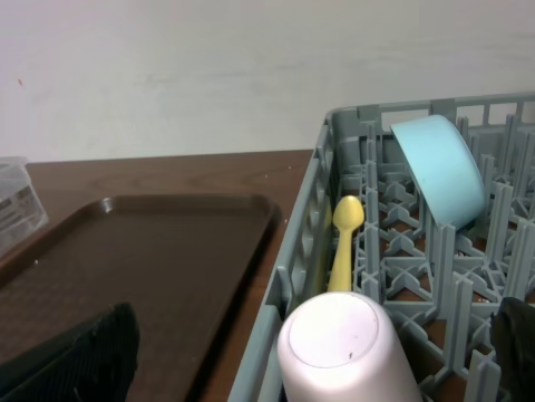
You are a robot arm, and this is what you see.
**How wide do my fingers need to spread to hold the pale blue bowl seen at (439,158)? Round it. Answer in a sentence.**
The pale blue bowl seen at (439,158) is roughly 5cm across.

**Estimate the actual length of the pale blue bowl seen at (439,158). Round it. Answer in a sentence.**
The actual length of the pale blue bowl seen at (439,158) is close to 10cm.

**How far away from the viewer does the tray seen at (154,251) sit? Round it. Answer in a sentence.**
From where the picture was taken, the tray seen at (154,251) is about 42cm away.

